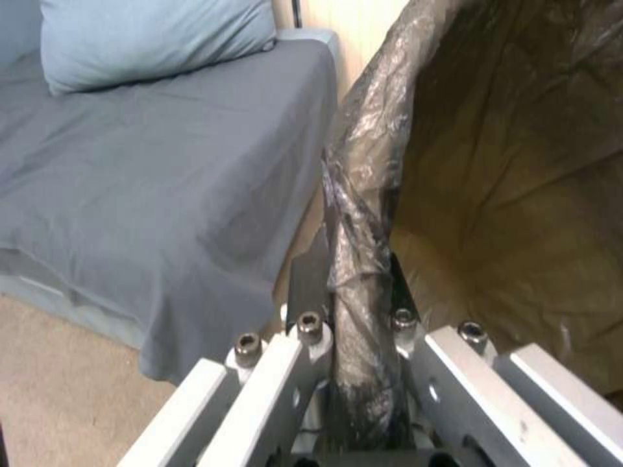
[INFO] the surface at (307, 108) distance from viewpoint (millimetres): 758
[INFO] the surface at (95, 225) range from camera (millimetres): 496
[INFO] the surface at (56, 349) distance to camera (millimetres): 784
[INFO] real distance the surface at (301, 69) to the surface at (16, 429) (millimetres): 873
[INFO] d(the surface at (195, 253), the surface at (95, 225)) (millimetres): 181
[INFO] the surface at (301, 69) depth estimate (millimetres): 794
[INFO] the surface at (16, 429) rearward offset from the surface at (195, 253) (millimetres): 207
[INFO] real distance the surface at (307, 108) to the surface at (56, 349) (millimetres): 769
